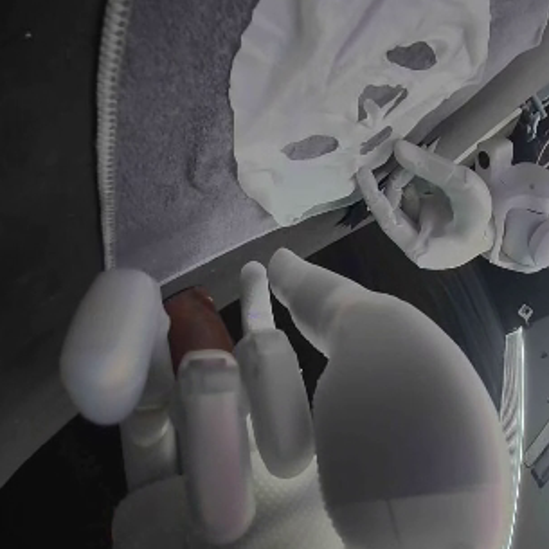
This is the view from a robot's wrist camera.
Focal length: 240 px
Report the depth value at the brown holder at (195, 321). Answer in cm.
19 cm

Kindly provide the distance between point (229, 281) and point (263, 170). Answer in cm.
15 cm

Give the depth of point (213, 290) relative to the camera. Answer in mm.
265 mm

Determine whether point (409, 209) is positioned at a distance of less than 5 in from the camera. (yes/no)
no

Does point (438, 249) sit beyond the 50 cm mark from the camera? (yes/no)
no

